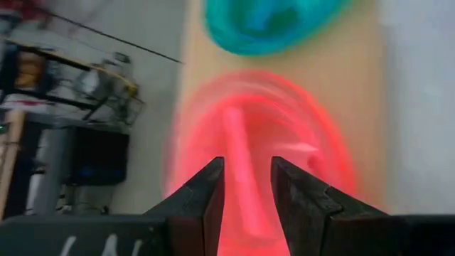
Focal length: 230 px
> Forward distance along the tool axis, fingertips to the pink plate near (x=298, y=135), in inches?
It's 2.0 in.
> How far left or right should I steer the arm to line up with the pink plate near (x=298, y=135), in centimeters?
3.7 cm right, roughly.
